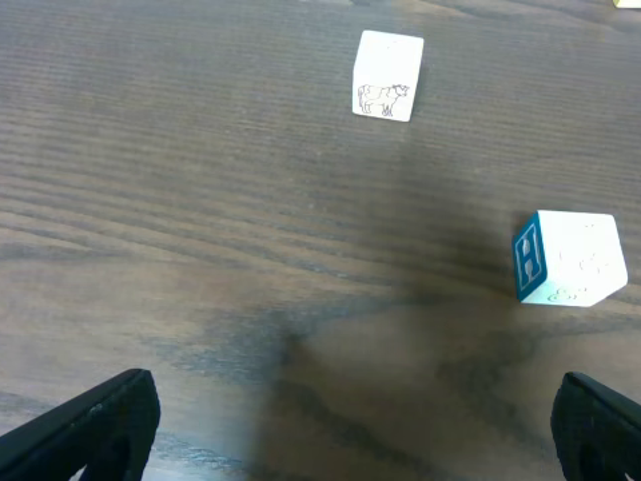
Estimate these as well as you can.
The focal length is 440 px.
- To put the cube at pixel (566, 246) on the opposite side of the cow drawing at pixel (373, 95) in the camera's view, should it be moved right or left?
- left
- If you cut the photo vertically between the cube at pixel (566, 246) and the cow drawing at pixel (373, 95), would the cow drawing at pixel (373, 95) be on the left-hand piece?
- yes
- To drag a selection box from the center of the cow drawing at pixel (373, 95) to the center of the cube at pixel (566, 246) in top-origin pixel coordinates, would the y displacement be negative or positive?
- positive
